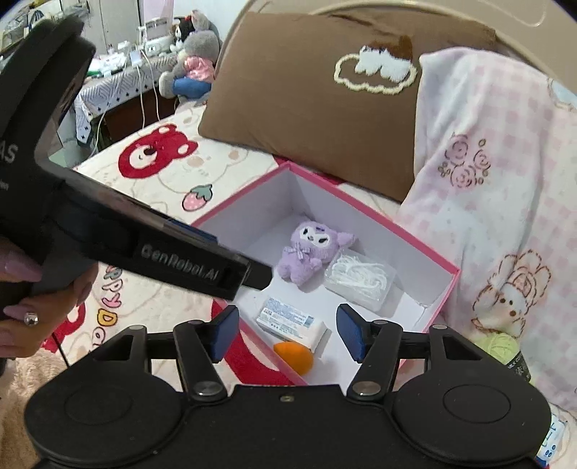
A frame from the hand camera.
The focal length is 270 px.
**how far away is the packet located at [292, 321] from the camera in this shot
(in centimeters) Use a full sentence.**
The packet located at [292, 321] lies at roughly 33 centimeters from the camera.

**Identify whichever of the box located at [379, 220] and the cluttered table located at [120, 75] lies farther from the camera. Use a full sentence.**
Of the two, the box located at [379, 220] and the cluttered table located at [120, 75], the farther is the cluttered table.

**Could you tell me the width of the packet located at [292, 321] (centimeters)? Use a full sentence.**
A gripper closing on the packet located at [292, 321] needs an opening of about 4 centimeters.

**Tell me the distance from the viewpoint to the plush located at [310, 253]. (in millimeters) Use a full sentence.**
The depth of the plush located at [310, 253] is 381 millimeters.

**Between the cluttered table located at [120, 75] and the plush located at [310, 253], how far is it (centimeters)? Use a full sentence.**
From the plush located at [310, 253] to the cluttered table located at [120, 75] it is 120 centimeters.

